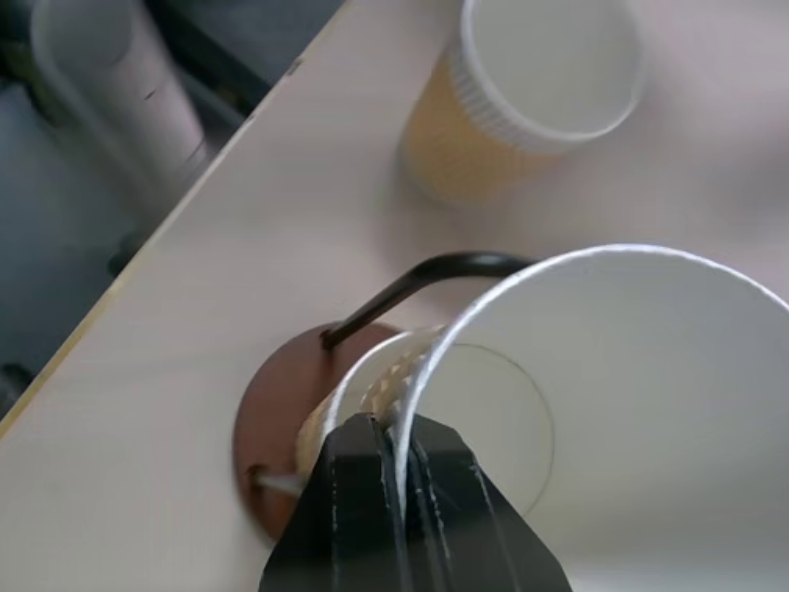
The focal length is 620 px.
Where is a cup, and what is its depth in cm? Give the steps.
Position in the image: (481, 128)
Edges: (417, 102), (636, 102)
Size in the image = 636 - 417 = 219 px
Actual size ≈ 7.6 cm
Distance = focal length · actual size / size in the image = 620 · 7.6 / 219 = 21.5 cm
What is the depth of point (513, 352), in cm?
14.2
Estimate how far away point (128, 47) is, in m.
0.364
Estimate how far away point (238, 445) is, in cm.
24.1
